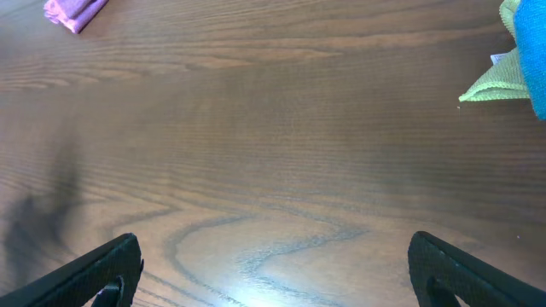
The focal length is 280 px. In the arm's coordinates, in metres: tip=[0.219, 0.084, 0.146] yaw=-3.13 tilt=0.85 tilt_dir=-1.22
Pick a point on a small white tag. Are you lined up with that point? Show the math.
Small white tag: pixel (496, 56)
Where the gripper would land if lowered vertically: (337, 256)
Offset right in the image ≈ 0.148 m
Offset up in the image ≈ 0.162 m
Image right, in the arm's axes = (cos(yaw), sin(yaw)) = (cos(-3.13), sin(-3.13)) = (-1.000, -0.012)
Image up, in the arm's axes = (-sin(yaw), cos(yaw)) = (0.012, -1.000)
Move = offset right × image right + offset up × image up = 0.148 × (-1.000, -0.012) + 0.162 × (0.012, -1.000) = (-0.146, -0.164) m
New position = tip + move = (0.219, 0.084) + (-0.146, -0.164) = (0.073, -0.080) m
Length of the move = √((-0.146)² + (-0.164)²) = 0.220 m
Lined up (within 0.02 m)? 0.220 ≥ 0.02, so no
